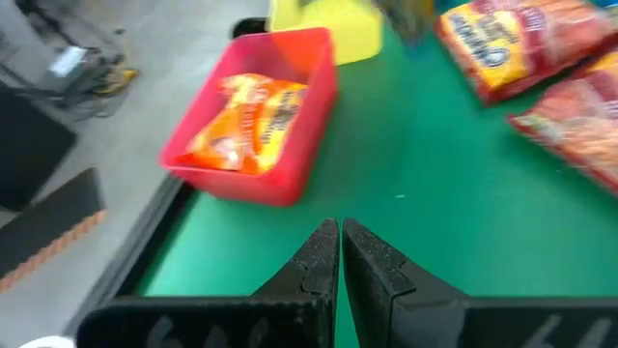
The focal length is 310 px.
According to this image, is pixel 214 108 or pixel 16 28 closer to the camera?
pixel 214 108

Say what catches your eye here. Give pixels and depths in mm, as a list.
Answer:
- orange packet (249,124): 305 mm

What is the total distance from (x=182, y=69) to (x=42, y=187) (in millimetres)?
1140

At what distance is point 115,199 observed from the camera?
1.649m

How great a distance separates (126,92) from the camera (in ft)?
7.340

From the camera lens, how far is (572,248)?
208 mm

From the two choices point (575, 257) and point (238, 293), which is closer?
point (575, 257)

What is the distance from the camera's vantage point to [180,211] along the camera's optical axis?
1.101 ft

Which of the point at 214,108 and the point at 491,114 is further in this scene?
the point at 214,108

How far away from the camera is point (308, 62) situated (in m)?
0.354

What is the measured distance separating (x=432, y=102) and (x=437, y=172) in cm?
8.3

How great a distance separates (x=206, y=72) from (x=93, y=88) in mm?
1020

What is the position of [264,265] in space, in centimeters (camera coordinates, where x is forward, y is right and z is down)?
(27.1, -4.1, 7.7)

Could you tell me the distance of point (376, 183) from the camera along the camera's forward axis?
0.923 feet

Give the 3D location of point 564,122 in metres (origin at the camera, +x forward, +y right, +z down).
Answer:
(0.231, 0.188, -0.041)

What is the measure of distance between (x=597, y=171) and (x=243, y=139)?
10.96 inches

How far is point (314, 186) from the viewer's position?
0.985ft

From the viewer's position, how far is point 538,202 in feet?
0.755
